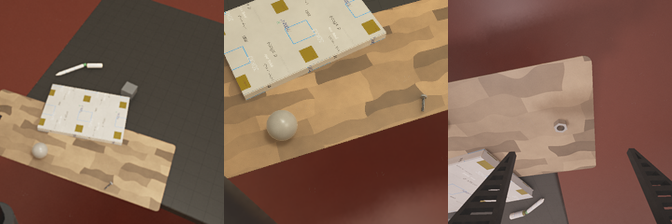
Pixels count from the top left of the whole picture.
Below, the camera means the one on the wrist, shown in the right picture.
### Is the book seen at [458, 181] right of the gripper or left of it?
left

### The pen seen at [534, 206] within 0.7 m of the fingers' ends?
yep

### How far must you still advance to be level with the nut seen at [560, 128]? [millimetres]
59 mm

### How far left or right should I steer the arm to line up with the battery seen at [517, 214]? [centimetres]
left 13.0 cm

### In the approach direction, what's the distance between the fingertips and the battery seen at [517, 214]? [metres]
0.050 m

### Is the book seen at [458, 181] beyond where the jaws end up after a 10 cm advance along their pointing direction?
nope

